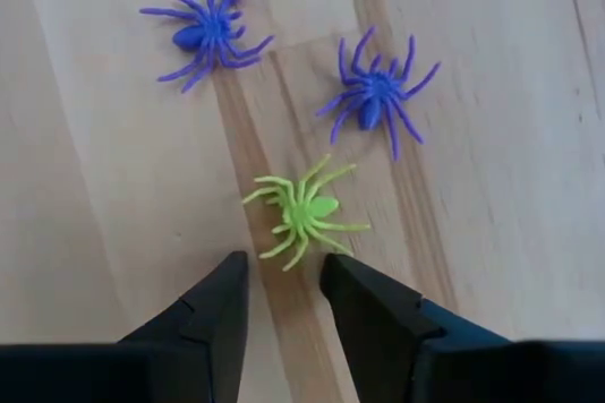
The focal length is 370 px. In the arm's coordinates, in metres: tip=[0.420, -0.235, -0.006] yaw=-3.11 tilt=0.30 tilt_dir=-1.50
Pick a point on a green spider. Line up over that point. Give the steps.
Green spider: at (305, 213)
Spot straight below the gripper: (296, 266)
Offset right in the picture ≈ 0.002 m
Offset up in the picture ≈ 0.016 m
Picture right, in the arm's axes = (cos(yaw), sin(yaw)) = (cos(-3.11), sin(-3.11)) = (-1.000, -0.032)
Picture up, in the arm's axes = (-sin(yaw), cos(yaw)) = (0.032, -1.000)
Move = offset right * picture right + offset up * picture up = 0.002 * (-1.000, -0.032) + 0.016 * (0.032, -1.000) = (-0.001, -0.016) m
New position = tip + move = (0.420, -0.235) + (-0.001, -0.016) = (0.419, -0.251) m
Distance to move = sqrt((-0.001)^2 + (-0.016)^2) = 0.016 m
Lined up before the move (within 0.02 m)? 0.016 < 0.02, so yes
